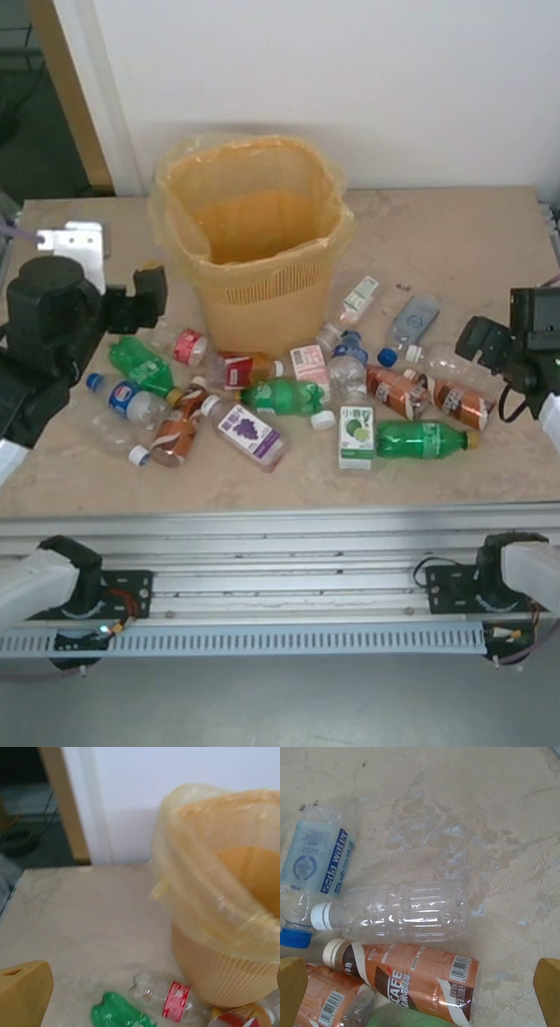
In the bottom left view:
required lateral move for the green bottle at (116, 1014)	left
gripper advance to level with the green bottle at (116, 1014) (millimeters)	169
